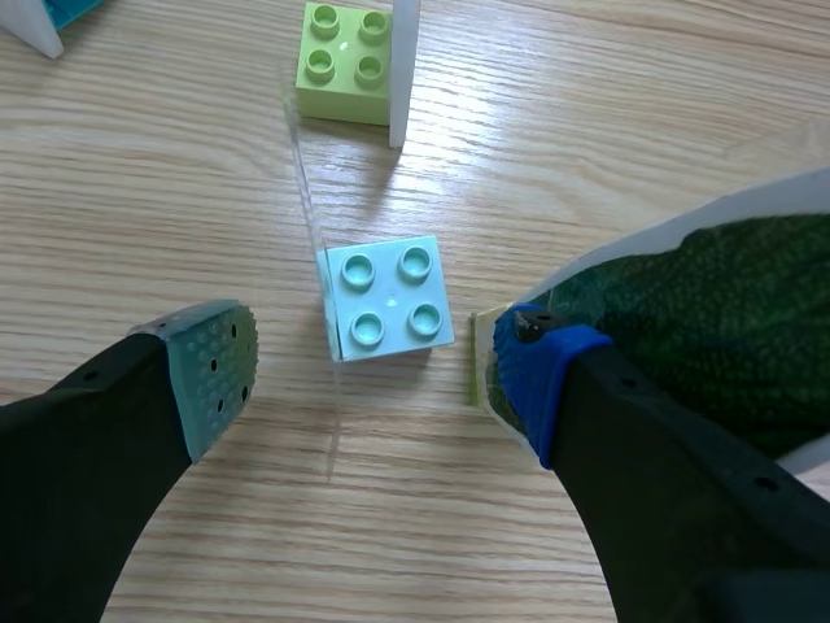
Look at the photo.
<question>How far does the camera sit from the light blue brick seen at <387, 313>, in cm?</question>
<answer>15.4cm.</answer>
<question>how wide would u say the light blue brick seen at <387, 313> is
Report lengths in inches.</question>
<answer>1.5in.</answer>
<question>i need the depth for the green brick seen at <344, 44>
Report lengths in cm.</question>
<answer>17.2cm.</answer>
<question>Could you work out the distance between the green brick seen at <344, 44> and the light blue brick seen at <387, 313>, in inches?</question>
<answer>3.7in.</answer>
